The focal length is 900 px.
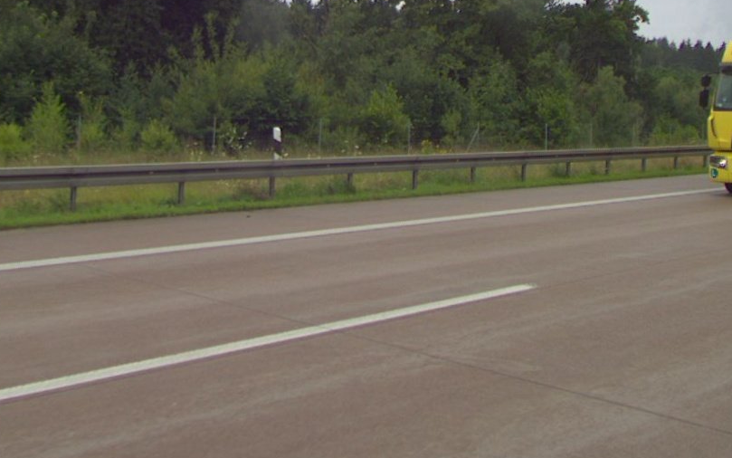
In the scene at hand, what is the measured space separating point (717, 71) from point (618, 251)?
35.2 ft

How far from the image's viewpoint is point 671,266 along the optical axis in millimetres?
9565

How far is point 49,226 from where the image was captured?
11.6 metres

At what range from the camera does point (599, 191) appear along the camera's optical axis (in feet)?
61.6

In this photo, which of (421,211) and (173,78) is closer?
(421,211)

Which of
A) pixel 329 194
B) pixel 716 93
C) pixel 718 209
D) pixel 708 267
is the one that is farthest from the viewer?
pixel 716 93

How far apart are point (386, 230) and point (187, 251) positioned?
320 cm

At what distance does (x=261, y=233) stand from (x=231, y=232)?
434mm

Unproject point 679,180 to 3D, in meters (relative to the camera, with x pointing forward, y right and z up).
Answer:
(22.36, 7.30, 1.17)

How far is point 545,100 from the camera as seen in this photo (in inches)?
2004

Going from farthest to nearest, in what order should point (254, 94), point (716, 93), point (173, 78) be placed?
point (173, 78) > point (254, 94) > point (716, 93)

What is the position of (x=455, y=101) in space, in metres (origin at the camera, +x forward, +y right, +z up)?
(44.23, 4.26, 5.98)

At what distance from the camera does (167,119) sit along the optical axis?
34.8 m

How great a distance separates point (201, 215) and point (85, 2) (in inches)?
1310

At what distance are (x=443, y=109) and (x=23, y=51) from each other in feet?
65.7

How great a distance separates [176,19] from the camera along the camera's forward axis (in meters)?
47.1

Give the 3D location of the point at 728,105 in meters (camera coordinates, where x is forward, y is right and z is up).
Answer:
(19.26, 7.31, 2.47)

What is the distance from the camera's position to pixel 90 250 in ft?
31.6

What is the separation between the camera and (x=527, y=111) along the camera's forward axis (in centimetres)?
5106

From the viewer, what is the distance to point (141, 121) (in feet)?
110

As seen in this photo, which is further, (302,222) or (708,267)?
(302,222)

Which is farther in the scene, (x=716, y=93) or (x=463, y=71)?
(x=463, y=71)

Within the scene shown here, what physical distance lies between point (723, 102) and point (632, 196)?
3.67m
